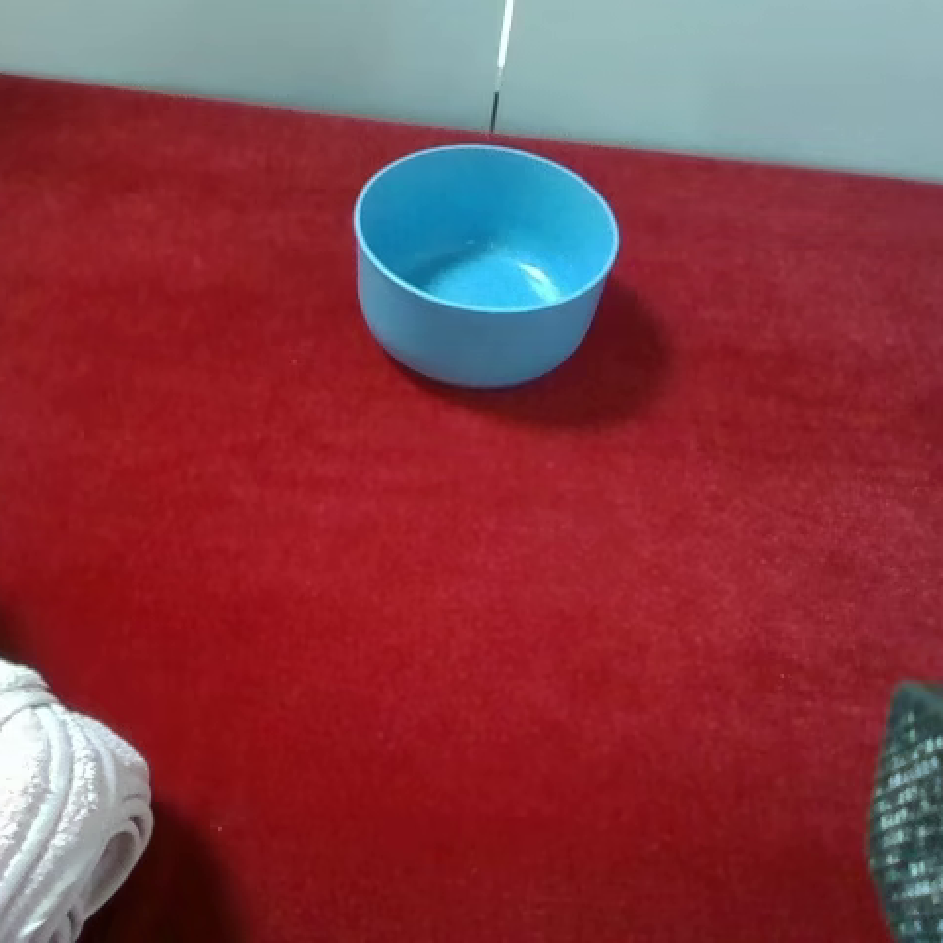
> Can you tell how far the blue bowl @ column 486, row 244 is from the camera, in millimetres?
About 578 mm from the camera.
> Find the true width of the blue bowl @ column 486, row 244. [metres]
0.110 m, roughly.
